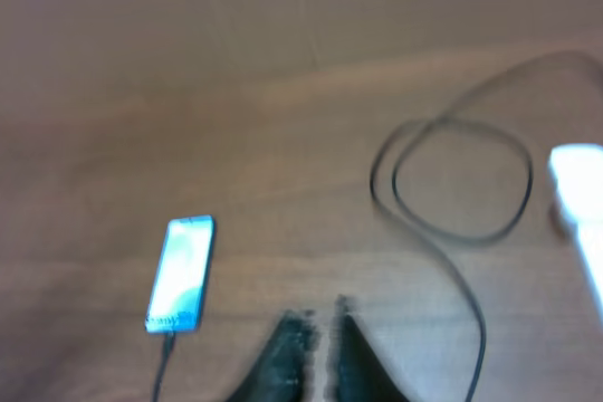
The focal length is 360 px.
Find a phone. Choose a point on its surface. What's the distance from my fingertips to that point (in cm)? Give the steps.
Where the fingertips would meet: at (324, 332), depth: about 9.5 cm
Phone: at (183, 269), depth: about 49.3 cm
Ahead = object depth - fingertip depth = 49.3 - 9.5 = 39.8 cm
Right of the fingertips: about -19.2 cm
Down from the fingertips: about 6.1 cm
Straight-line distance = sqrt(ahead^2 + right^2 + down^2) = sqrt(39.8^2 + (-19.2)^2 + 6.1^2) = 44.6 cm
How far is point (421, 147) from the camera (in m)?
0.516
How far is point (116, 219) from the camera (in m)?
0.584
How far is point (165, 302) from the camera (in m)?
0.473
